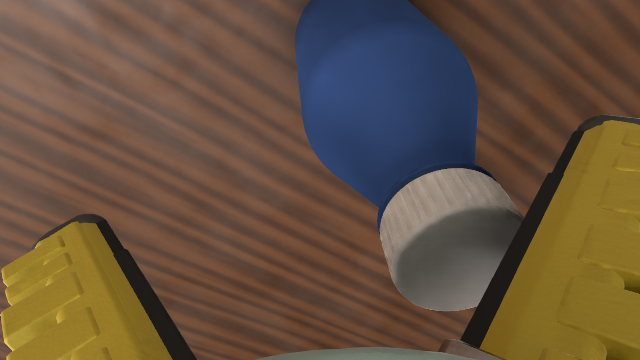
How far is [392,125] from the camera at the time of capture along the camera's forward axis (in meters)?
0.13

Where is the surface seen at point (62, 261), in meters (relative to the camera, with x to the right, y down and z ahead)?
(-0.056, 0.018, 0.098)

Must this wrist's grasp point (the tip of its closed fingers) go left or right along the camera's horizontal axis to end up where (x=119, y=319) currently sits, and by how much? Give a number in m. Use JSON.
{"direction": "left", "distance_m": 0.040}

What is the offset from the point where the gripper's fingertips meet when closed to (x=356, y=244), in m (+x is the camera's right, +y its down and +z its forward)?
(0.023, 0.039, 0.223)

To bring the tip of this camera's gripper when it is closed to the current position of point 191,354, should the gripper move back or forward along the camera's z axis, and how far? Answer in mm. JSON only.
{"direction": "back", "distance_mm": 44}

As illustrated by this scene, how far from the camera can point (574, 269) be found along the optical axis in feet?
0.22

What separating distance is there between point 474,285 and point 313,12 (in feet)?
0.51

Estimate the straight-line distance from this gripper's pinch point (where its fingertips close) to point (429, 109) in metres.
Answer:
0.04

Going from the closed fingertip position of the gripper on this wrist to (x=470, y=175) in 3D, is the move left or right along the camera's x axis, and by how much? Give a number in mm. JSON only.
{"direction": "right", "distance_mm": 32}

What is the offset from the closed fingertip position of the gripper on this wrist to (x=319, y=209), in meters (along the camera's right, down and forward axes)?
(-0.005, 0.011, 0.202)

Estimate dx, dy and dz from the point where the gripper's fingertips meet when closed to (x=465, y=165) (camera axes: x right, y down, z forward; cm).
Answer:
(3.2, -1.3, -0.5)

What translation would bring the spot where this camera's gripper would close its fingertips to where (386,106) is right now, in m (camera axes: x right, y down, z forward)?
(0.016, -0.031, 0.019)

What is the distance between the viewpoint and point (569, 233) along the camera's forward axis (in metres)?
0.07

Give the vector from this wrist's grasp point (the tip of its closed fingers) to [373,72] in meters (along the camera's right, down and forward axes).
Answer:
(0.013, -0.044, 0.027)

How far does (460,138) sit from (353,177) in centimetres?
3.5

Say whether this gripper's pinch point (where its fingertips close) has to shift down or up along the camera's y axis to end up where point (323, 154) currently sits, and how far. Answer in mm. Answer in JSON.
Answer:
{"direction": "up", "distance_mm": 19}

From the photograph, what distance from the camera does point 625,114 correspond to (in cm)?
29.7

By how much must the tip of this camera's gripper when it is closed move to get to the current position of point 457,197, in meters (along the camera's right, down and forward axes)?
(0.026, -0.005, -0.018)

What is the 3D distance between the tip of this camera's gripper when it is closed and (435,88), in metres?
0.05

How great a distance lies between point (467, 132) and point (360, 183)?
3.6 centimetres
